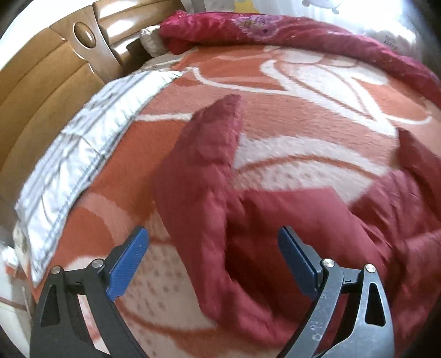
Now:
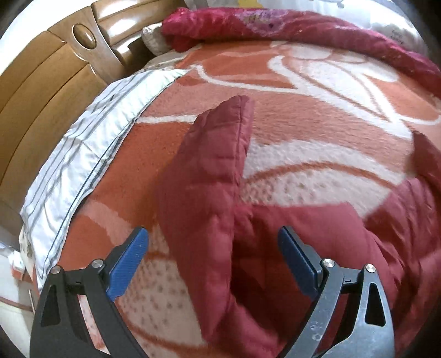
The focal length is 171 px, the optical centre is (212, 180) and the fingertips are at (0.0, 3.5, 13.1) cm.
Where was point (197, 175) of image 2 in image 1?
[192, 167]
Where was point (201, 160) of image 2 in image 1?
[196, 153]
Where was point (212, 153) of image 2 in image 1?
[207, 147]
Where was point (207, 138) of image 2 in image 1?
[202, 133]
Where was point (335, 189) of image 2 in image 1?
[320, 179]
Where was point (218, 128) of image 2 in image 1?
[213, 123]
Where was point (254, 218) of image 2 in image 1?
[245, 200]
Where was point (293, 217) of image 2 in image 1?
[282, 200]
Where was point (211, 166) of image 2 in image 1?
[205, 158]
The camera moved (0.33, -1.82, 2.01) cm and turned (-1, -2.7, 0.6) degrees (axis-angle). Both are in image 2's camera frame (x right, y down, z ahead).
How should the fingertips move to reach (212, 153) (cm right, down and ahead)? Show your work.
Same point in image 1: (207, 147)
Lens distortion: too large to triangulate
Depth by eye ≈ 16.1 cm
Right of the camera = (x - centre x) × depth / focal length = (212 - 212) × 16.1 / 171 = 0.0 cm
Down from the camera = (y - centre y) × depth / focal length = (153 - 180) × 16.1 / 171 = -2.5 cm
Offset = (right, down, depth) - fingertips = (0.0, -2.5, 16.1) - (0.0, 3.5, 13.1) = (0.0, -6.0, 3.0) cm
Is that point where the fingertips would close? no
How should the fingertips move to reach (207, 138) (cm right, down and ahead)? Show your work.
Same point in image 1: (202, 133)
Lens distortion: small
With the camera's turn undone = (202, 133) rotated by (1, 2.7, -0.6) degrees = (210, 130)
Disparity in y = 130 - 138 = -8 px, too small to triangulate
Depth by eye ≈ 17.4 cm
Right of the camera = (x - centre x) × depth / focal length = (207 - 212) × 17.4 / 171 = -0.5 cm
Down from the camera = (y - centre y) × depth / focal length = (138 - 180) × 17.4 / 171 = -4.3 cm
Offset = (right, down, depth) - fingertips = (-0.5, -4.3, 17.4) - (0.0, 3.5, 13.1) = (-0.5, -7.8, 4.3) cm
Is that point where the fingertips would close? no
